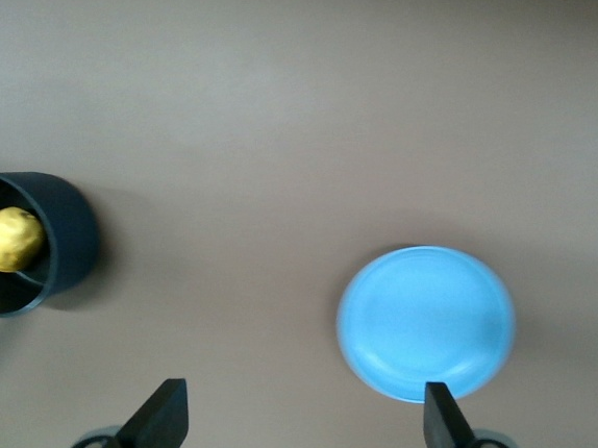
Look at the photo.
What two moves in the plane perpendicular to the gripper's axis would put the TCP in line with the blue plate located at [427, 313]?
Right by 12.6 cm, down by 6.4 cm.
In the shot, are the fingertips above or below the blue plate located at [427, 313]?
Below.
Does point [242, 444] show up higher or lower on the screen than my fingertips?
Lower.
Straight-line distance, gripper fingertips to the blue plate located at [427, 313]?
35.1 cm.
